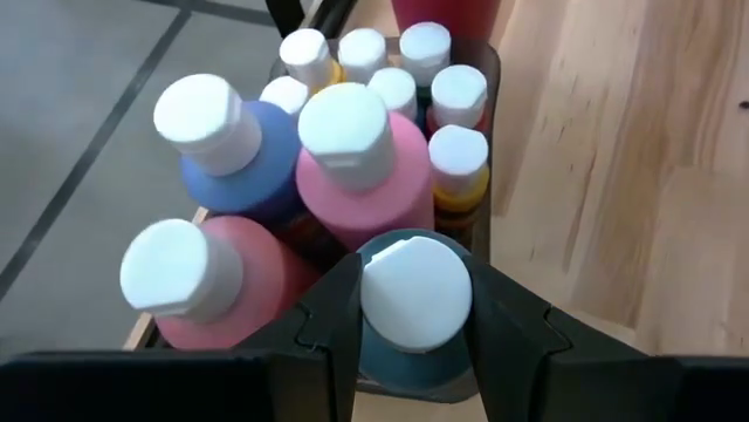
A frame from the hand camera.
Q: If the blue bottle located at (232, 135) is struck on the side facing away from the white cap located at (414, 279), which way does it get knocked from the camera's view, right or left?
A: right
Q: In a pixel editor, which arrow, right or left, would you hold to drag a marker placed on the pink paint bottle located at (363, 168) over to the blue bottle located at (232, 135)?
A: left
Q: Suppose the photo is turned upside down. Does the blue bottle located at (232, 135) end up nearer the bottom than the white cap located at (414, 279)?
A: yes
